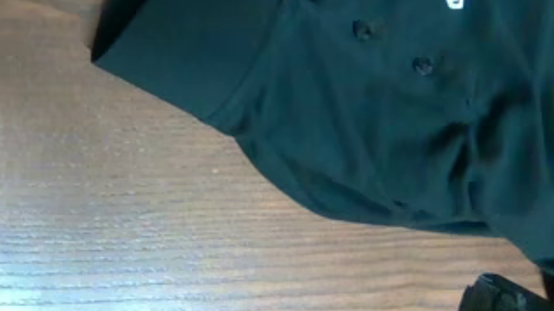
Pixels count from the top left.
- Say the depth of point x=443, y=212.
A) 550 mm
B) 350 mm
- B)
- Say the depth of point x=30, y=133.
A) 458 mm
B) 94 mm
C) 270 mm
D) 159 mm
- C)
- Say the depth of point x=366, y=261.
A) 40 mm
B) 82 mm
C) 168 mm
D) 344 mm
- D)
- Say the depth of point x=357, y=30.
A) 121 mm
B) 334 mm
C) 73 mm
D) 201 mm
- B)
